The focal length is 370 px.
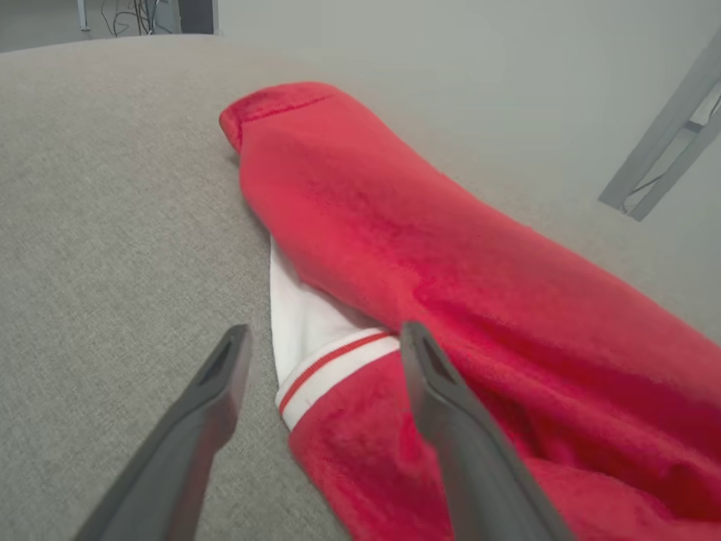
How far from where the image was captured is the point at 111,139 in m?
0.248

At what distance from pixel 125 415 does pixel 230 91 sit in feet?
1.014

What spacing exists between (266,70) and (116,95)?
172 mm

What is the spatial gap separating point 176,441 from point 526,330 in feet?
0.393

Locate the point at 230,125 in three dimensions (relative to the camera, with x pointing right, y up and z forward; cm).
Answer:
(-8.2, 9.1, 23.4)

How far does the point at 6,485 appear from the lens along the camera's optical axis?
109 mm

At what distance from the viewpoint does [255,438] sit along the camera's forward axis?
0.130 m

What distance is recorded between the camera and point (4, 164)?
0.216 meters

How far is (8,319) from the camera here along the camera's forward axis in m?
0.148

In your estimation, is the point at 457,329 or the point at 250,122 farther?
the point at 250,122

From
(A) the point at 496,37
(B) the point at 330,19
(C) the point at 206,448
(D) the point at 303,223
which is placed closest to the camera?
(C) the point at 206,448

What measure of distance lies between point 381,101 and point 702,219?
1.567ft

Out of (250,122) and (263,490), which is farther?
(250,122)

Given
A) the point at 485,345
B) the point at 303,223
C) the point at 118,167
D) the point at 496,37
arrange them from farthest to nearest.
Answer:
the point at 496,37 > the point at 118,167 > the point at 303,223 > the point at 485,345

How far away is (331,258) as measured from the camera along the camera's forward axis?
16.8 cm

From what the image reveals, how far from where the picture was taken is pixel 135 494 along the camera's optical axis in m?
0.051

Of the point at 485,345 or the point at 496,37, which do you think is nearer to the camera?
the point at 485,345

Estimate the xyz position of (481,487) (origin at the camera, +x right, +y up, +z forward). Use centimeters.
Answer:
(2.1, -3.7, 6.2)

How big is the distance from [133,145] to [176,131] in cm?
3.5

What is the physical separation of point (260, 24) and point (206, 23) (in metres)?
1.035

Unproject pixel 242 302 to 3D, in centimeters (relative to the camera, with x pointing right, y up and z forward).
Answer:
(-5.6, -1.5, 17.0)

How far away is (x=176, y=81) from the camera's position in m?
0.340

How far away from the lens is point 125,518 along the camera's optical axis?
1.87 inches
